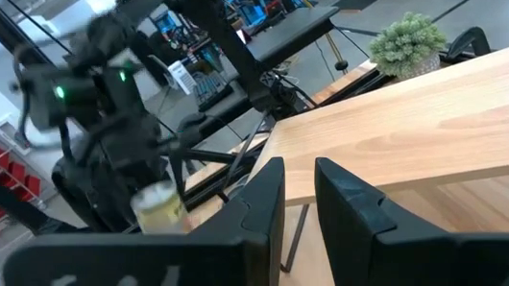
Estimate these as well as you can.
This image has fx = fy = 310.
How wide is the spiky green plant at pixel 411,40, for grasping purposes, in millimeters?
99 millimeters
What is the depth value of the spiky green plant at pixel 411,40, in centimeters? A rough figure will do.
63 centimeters
